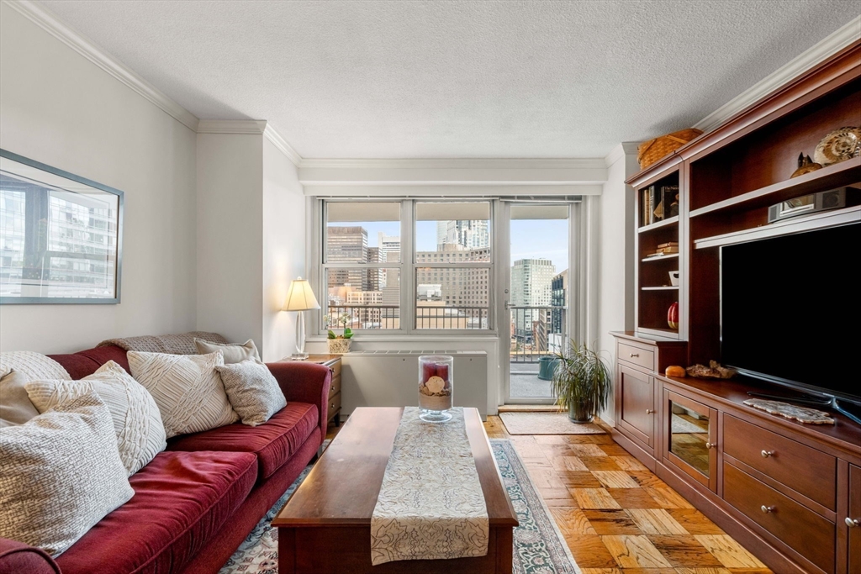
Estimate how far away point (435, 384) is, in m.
2.148
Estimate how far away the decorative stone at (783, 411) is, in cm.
179.0
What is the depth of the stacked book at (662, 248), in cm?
300.0
